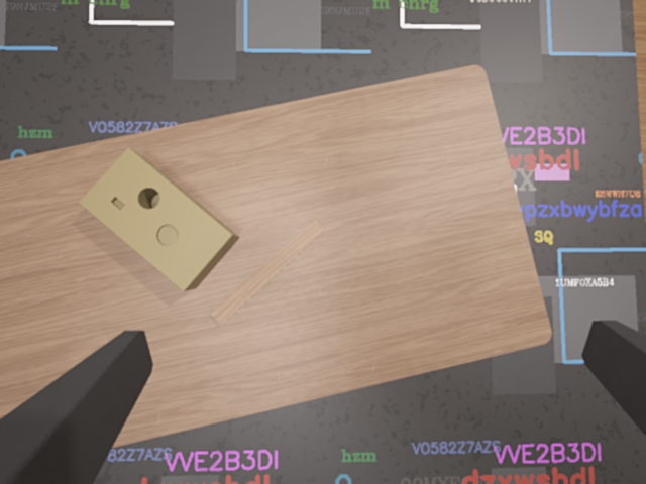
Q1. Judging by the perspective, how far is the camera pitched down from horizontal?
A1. 86 degrees.

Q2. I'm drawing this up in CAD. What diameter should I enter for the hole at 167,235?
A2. 0.6 inches.

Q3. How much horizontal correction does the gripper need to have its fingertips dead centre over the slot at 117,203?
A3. 6.3 inches.

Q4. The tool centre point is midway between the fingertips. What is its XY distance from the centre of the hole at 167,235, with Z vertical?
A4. 4.7 inches.

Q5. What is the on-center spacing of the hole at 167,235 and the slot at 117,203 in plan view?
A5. 1.6 inches.

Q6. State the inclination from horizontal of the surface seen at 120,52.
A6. 0 degrees.

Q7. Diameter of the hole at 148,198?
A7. 0.6 inches.

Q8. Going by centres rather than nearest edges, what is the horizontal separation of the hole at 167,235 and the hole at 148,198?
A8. 1.1 inches.

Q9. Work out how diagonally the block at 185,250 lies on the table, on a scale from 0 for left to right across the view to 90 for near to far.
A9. 40 degrees.

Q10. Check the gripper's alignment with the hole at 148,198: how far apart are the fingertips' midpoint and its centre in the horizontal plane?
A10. 5.6 inches.

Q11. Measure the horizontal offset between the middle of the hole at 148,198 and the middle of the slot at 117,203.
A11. 0.8 inches.

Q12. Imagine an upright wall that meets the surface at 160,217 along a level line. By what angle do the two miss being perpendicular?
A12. 0 degrees.

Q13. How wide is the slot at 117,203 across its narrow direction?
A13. 0.2 inches.

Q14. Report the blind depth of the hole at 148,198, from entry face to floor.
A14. 0.9 inches.

